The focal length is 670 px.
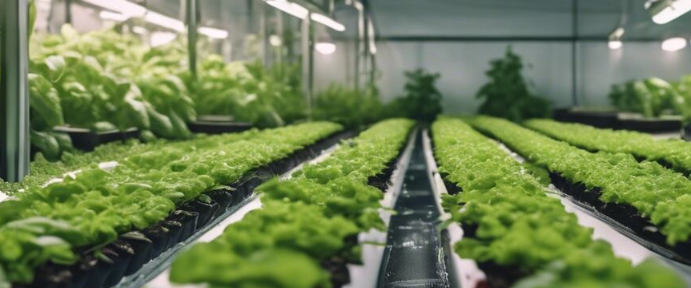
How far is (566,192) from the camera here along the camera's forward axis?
9.25 feet

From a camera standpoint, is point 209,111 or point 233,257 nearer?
point 233,257

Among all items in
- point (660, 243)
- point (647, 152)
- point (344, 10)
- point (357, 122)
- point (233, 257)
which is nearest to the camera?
point (233, 257)

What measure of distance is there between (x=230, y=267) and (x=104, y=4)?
5655mm

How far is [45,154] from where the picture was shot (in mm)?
3008

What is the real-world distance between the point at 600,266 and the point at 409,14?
468 inches

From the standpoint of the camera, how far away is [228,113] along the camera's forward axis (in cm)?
602

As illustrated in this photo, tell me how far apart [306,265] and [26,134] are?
75.8 inches

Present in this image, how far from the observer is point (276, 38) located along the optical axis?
428 inches

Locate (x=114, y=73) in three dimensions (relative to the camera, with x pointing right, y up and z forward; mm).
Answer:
(-1531, 473, 4525)

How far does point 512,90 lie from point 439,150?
7.78 m

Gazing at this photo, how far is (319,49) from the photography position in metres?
9.31

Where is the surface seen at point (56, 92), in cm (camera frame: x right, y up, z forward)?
(-129, 23, 307)

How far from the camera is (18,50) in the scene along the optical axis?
2.43 metres

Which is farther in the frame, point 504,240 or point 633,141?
point 633,141

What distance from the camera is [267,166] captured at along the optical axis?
3149mm

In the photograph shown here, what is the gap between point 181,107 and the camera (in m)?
4.89

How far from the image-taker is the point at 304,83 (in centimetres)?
979

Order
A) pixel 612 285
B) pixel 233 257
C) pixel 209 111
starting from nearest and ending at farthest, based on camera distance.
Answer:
pixel 612 285 → pixel 233 257 → pixel 209 111

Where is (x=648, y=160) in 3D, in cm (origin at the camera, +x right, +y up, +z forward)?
(141, -8, 306)

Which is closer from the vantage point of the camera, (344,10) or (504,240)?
(504,240)

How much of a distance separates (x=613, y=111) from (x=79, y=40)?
28.1ft

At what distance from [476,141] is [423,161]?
5.66 feet
